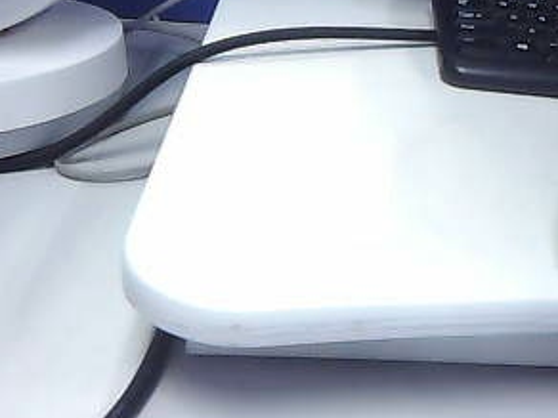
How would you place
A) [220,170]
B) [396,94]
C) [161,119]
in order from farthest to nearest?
[161,119] > [396,94] > [220,170]

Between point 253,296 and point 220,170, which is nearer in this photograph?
point 253,296

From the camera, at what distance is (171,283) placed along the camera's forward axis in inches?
12.90

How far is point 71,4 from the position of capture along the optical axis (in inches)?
23.94

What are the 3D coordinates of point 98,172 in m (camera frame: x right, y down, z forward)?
(-0.104, -0.022, 0.515)

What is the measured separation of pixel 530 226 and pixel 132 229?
16.6 cm

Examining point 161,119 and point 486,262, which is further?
point 161,119

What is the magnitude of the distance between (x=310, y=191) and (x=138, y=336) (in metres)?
0.097

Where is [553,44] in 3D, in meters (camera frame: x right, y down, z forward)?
(0.170, -0.102, 0.521)

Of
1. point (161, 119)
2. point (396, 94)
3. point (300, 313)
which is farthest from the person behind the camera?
point (161, 119)

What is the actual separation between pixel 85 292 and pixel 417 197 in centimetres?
16.1

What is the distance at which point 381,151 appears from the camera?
42.8 cm

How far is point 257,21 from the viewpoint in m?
0.596

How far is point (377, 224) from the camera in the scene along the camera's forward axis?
1.204 feet

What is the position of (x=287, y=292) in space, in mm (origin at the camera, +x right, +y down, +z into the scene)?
(3, 31, 324)

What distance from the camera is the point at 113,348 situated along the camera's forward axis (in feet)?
1.268

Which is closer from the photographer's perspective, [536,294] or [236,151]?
[536,294]

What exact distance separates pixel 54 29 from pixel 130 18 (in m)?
0.214

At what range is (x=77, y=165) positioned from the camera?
1.721ft

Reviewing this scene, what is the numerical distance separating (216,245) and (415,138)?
141 millimetres

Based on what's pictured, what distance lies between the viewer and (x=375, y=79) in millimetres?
513

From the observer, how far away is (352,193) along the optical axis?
390mm
